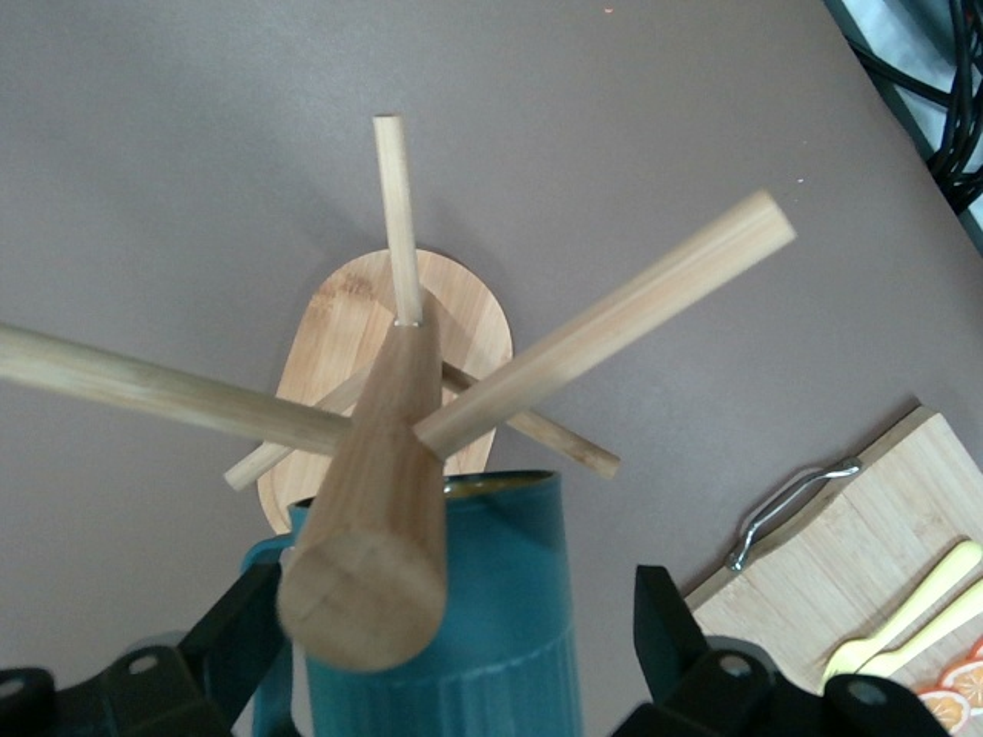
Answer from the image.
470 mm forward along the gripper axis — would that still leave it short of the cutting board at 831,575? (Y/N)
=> N
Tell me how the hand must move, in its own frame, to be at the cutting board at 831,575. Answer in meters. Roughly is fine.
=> right by 0.25 m / down by 0.11 m / forward by 0.25 m
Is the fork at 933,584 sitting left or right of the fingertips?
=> right
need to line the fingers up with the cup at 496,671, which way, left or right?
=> right
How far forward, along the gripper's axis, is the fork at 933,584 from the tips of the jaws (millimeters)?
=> ~258 mm
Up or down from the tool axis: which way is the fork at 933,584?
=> down
